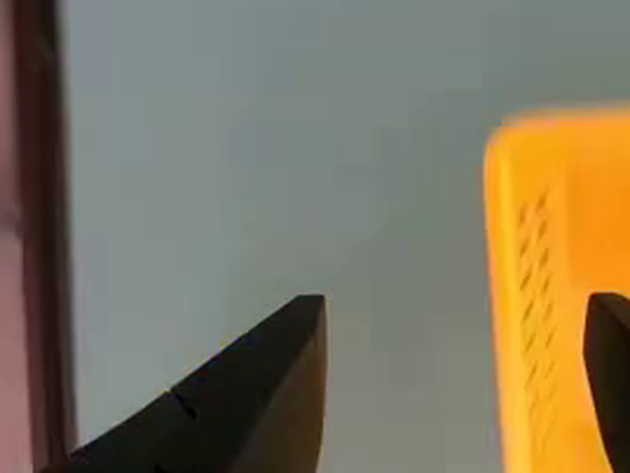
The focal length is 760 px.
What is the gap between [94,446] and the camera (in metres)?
0.068

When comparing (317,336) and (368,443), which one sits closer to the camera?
(317,336)

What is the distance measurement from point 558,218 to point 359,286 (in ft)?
0.194

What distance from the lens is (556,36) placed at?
7.56 inches

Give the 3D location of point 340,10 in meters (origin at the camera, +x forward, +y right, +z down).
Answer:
(0.207, 0.008, -0.062)

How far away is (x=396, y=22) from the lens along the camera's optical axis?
0.667ft

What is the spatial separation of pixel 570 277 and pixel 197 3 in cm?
12.8

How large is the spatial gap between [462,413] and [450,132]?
0.079 meters

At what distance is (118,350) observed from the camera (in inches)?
9.52

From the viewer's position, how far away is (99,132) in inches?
9.16

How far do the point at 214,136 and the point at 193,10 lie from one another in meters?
0.036

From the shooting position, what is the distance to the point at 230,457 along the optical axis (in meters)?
0.065

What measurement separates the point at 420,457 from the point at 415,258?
0.058m

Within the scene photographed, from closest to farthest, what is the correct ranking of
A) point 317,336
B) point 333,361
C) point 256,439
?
point 256,439
point 317,336
point 333,361

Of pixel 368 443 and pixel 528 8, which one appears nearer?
pixel 528 8

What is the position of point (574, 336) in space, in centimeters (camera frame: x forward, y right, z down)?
(19.7, 6.9, 2.6)

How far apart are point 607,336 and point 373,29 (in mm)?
131

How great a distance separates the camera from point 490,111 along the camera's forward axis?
0.200 meters

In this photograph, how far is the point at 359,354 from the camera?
0.220 m

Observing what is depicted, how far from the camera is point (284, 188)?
21.9 centimetres

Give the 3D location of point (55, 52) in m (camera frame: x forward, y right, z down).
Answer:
(0.233, -0.076, -0.055)

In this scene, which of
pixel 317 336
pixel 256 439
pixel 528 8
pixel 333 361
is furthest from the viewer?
pixel 333 361

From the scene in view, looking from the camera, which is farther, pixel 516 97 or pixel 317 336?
pixel 516 97
